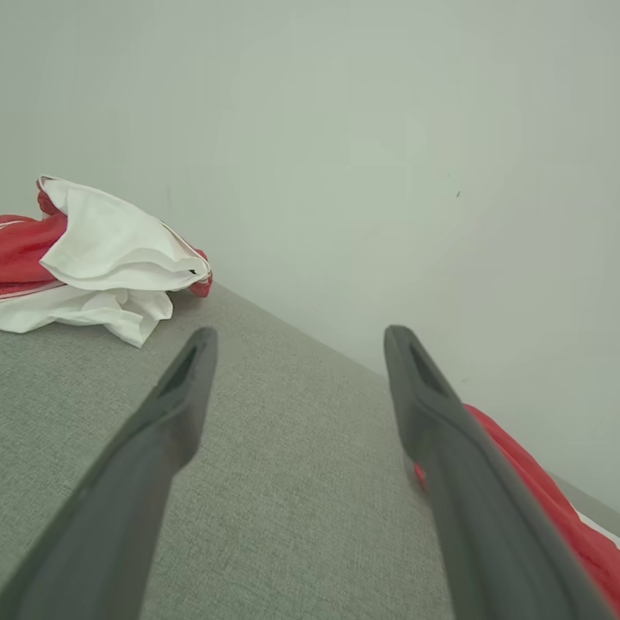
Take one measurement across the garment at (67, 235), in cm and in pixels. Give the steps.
Real span: about 11.1 cm
Opposite edges: (58, 321), (73, 183)
Span in pixels = sqrt((73 - 58)^2 + (321 - 183)^2) = 139 px
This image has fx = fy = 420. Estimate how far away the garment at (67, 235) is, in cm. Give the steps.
Distance = focal length * real span / span in pixels = 420 * 11.1 / 139 = 33.5 cm
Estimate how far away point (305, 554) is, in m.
0.251
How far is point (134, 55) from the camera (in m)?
0.647
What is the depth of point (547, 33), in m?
0.545
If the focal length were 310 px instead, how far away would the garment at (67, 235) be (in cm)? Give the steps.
Distance = focal length * real span / span in pixels = 310 * 11.1 / 139 = 24.8 cm
